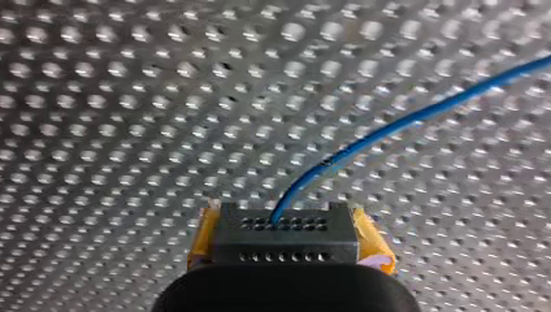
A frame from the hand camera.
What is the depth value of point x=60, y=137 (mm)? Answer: 256mm from the camera.
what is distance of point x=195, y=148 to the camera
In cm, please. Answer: Maybe 25cm.
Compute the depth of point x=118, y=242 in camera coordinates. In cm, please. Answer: About 31cm from the camera.
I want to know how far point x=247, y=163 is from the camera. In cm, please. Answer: Roughly 26cm from the viewpoint.
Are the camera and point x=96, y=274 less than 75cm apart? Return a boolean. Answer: True
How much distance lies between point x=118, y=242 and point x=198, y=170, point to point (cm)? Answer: 11cm or so.
